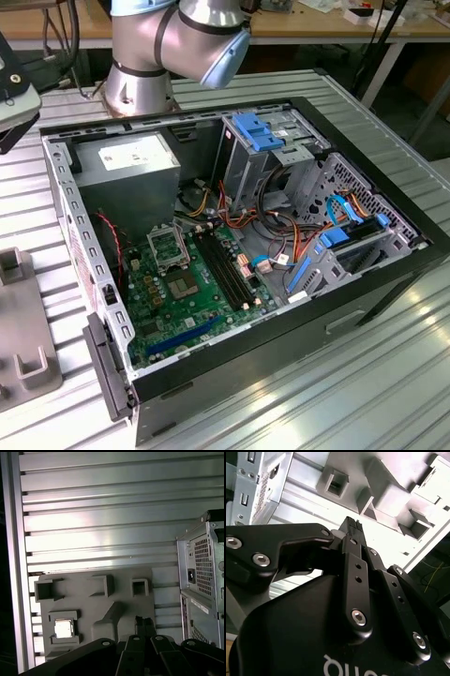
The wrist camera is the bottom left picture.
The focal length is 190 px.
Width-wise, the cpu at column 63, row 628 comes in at 3 cm.
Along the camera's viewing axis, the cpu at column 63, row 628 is 34 cm out.
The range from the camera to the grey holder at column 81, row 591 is 35 cm.
